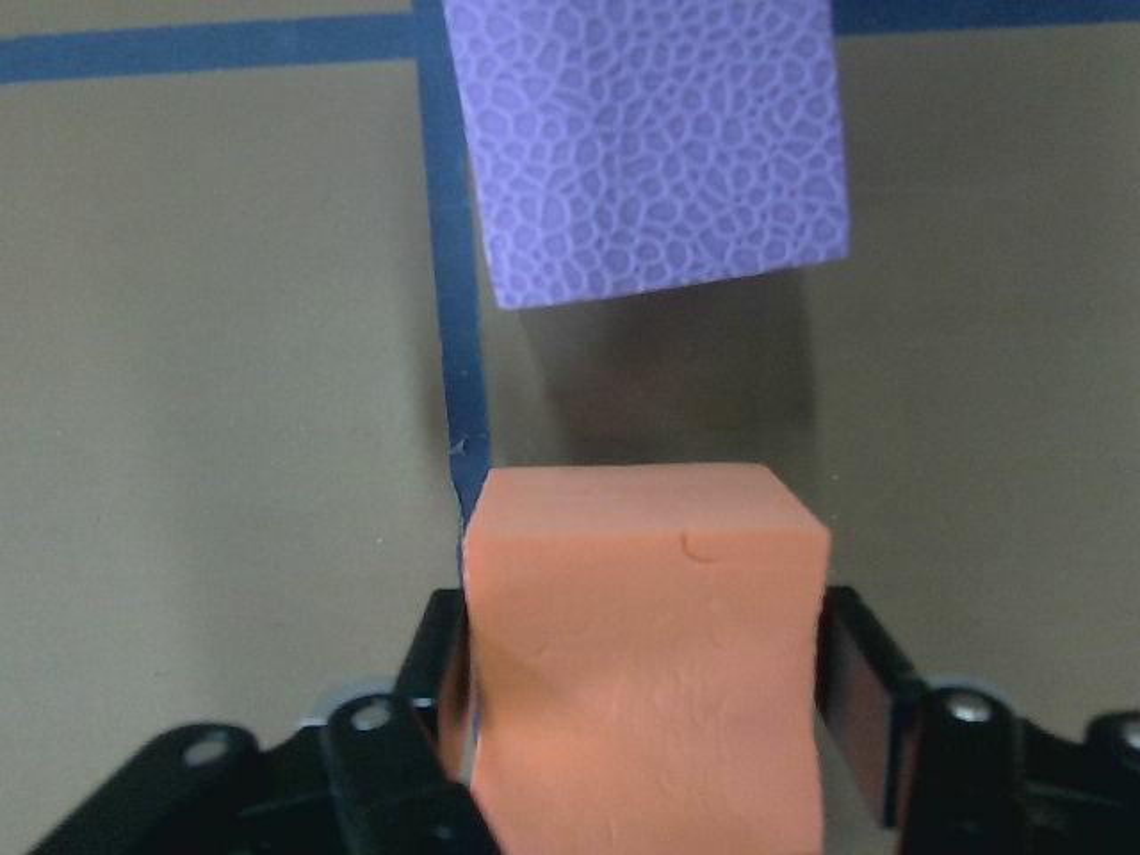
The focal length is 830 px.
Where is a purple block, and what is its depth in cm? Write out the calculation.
Location: (654, 141)
Opposite edges: (472, 155), (839, 119)
Span in pixels = √((839 - 472)² + (155 - 119)²) = 369 px
Physical span ≈ 5.8 cm
Distance from the camera = focal length × physical span / span in pixels = 830 × 5.8 / 369 = 13.0 cm
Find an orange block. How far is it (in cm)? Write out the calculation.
Location: (647, 597)
Opposite edges: (474, 659), (813, 659)
Span in pixels = 813 - 474 = 339 px
Physical span ≈ 5.6 cm
Distance from the camera = focal length × physical span / span in pixels = 830 × 5.6 / 339 = 13.7 cm
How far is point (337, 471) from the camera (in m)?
0.204
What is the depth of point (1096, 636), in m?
0.217
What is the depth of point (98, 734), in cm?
21.7
